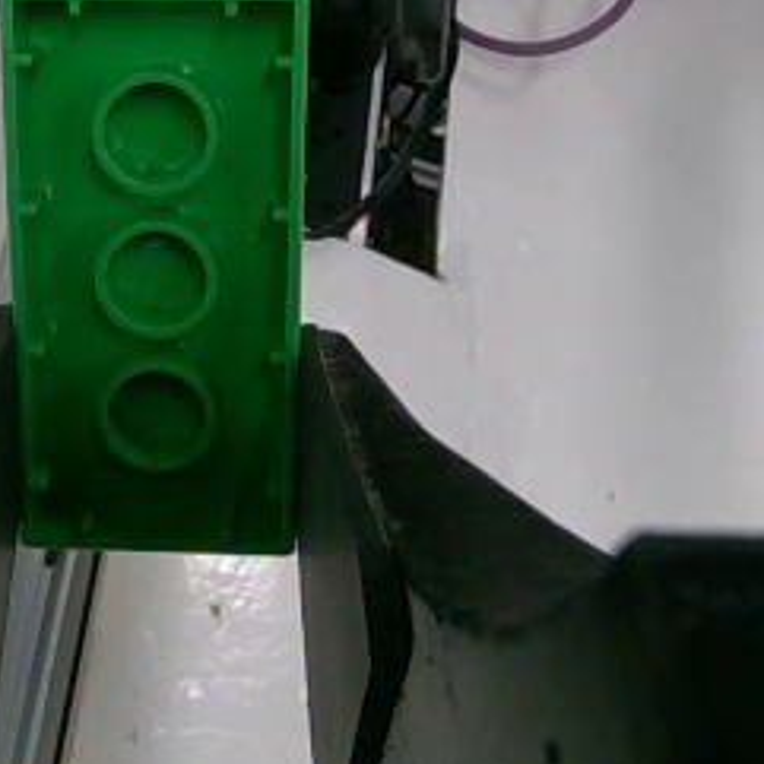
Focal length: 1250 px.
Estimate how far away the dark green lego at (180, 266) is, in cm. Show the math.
Physical size: about 3.1 cm
Endpoints: (14, 266), (299, 266)
Apparent size = 299 - 14 = 285 px
Depth = focal length * physical size / apparent size = 1250 * 3.1 / 285 = 13.6 cm
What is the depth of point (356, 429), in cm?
10.6
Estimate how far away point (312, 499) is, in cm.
11.7
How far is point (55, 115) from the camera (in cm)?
13.3
